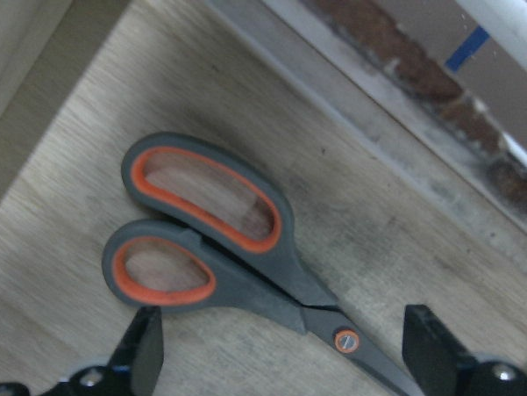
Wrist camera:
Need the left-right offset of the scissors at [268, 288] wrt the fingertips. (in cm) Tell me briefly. Looks like 0.5 centimeters to the left.
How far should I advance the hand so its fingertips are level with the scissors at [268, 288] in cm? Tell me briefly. Close to 1.4 centimeters.
